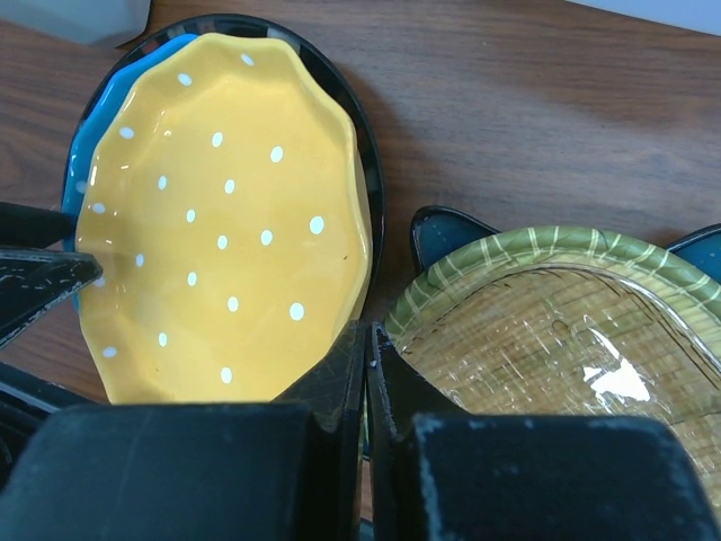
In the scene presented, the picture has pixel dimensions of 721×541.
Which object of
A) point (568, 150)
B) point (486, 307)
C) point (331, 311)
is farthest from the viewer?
point (568, 150)

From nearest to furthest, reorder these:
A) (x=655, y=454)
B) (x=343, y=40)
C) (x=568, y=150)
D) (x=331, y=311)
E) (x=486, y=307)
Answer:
(x=655, y=454) < (x=331, y=311) < (x=486, y=307) < (x=568, y=150) < (x=343, y=40)

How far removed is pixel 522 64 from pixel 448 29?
44 millimetres

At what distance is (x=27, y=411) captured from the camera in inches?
15.50

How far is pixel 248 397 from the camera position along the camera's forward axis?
0.202 metres

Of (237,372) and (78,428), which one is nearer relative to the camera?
(78,428)

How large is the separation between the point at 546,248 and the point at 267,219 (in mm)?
123

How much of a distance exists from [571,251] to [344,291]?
0.321 ft

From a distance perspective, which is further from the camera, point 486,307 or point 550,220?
point 550,220

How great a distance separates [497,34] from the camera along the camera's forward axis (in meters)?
0.231

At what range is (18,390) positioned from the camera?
397 mm

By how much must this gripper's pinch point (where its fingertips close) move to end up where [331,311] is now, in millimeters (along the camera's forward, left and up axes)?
(26, 14, 4)

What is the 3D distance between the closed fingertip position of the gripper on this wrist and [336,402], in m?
0.068

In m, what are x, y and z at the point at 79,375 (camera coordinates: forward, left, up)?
(0.366, 0.242, -0.082)

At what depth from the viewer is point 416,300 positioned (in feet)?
0.698

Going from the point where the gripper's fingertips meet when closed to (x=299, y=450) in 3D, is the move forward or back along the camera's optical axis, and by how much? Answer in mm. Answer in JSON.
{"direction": "back", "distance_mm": 115}

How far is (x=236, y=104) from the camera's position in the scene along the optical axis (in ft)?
0.680

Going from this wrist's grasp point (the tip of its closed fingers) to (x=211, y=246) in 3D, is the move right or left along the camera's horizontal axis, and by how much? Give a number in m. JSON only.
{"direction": "left", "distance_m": 0.077}

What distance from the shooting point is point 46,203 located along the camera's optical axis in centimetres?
35.3

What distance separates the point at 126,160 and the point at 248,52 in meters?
0.102

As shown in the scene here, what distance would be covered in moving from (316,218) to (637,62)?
174mm

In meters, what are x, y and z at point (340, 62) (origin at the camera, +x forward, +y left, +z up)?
(0.260, 0.017, 0.127)

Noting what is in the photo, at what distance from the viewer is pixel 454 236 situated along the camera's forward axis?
21.3 cm

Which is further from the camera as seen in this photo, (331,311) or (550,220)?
(550,220)

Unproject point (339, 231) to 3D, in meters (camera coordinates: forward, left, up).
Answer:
(0.175, 0.012, 0.018)

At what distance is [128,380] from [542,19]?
28.4 cm

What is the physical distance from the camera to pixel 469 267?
20.2 centimetres
